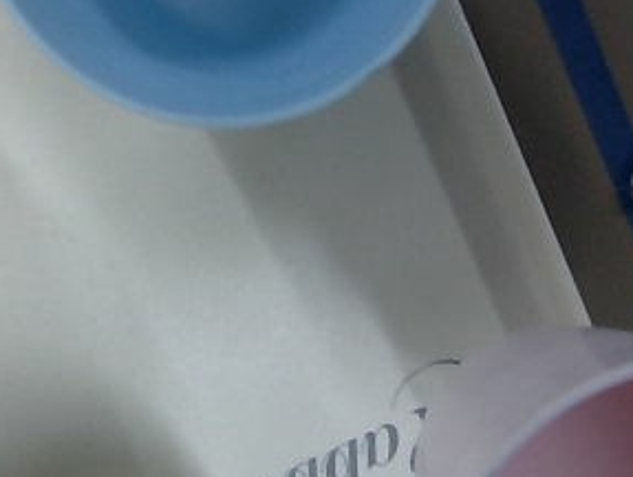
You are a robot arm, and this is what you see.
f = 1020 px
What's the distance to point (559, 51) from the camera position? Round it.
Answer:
Roughly 0.25 m
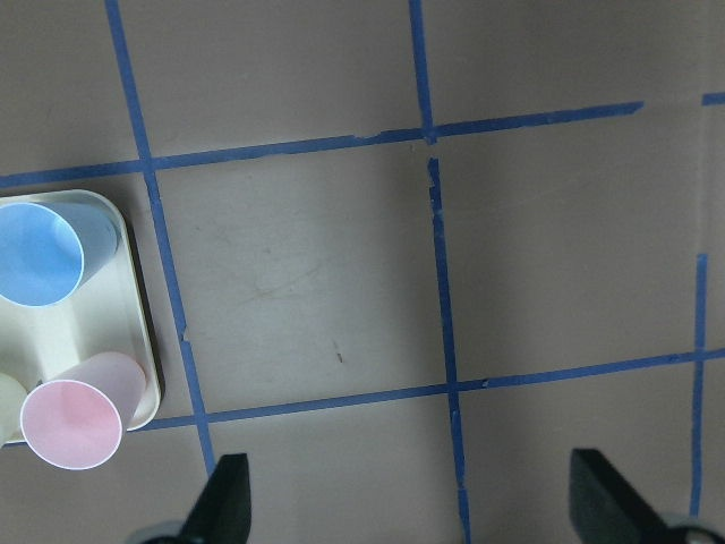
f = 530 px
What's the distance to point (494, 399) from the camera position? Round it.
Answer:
Roughly 0.51 m
